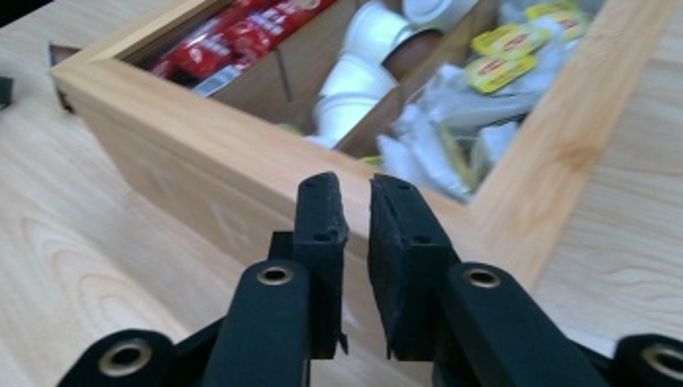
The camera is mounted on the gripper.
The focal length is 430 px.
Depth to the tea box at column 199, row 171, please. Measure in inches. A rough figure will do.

Around 6 inches.

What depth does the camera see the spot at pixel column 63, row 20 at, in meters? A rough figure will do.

Looks like 0.46 meters.

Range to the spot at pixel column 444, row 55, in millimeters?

205 millimeters or so.

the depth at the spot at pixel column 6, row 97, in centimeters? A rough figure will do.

35 centimeters or so.

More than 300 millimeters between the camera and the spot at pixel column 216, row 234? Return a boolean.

false

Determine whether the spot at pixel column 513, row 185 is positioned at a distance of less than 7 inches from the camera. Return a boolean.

true

